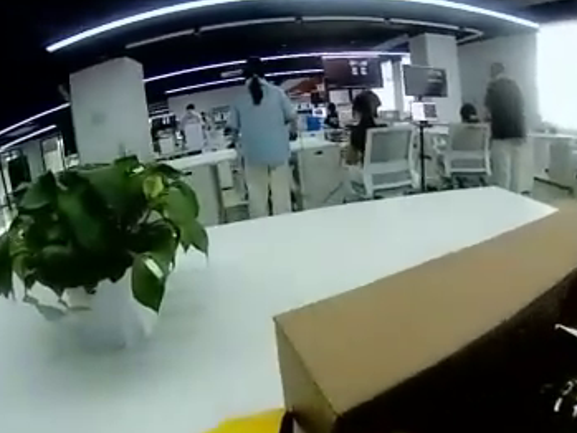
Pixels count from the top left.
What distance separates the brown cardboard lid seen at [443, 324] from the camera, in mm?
~91 millimetres.
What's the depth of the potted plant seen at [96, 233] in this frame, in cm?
~38.4 centimetres.
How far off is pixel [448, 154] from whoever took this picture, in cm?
~290.1 centimetres.
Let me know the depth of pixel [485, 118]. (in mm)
~2780 millimetres.
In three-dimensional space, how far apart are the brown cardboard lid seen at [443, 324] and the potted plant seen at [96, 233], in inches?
~16.0 inches.
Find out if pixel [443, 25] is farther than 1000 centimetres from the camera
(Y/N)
N.
